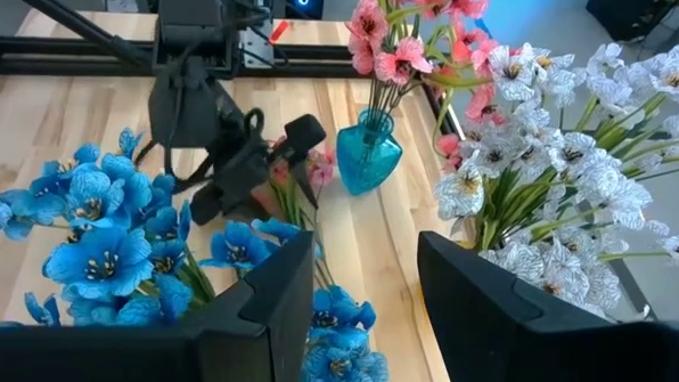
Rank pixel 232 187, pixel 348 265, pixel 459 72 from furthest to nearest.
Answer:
pixel 348 265, pixel 232 187, pixel 459 72

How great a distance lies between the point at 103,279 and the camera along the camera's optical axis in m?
0.143

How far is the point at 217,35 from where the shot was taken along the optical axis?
37.0cm

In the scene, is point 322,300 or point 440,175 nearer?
point 322,300

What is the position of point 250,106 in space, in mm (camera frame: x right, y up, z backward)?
(-149, 141, -616)

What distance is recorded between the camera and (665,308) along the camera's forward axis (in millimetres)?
1451

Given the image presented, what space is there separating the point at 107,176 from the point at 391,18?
0.175m

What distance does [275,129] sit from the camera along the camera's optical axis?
59.5 centimetres

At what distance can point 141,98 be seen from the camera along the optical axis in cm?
59.6

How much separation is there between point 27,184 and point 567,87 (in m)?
0.614

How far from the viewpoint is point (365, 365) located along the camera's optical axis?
0.154 meters

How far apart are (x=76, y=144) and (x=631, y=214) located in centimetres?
63.7

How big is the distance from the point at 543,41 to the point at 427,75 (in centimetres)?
275.5

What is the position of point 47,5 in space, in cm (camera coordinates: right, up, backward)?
(-40.9, 26.0, -50.9)

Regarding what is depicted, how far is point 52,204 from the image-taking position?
0.178 m

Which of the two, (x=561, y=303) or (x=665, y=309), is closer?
(x=561, y=303)

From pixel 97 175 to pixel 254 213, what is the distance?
12.13 inches

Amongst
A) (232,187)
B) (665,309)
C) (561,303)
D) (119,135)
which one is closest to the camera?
(561,303)

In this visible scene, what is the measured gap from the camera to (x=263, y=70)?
0.654 metres

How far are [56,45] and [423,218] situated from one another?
66.7 centimetres

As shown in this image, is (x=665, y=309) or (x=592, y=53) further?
(x=592, y=53)

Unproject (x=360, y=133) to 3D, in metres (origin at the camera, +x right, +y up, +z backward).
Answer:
(0.027, 0.073, -0.473)

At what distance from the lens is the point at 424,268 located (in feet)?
0.330
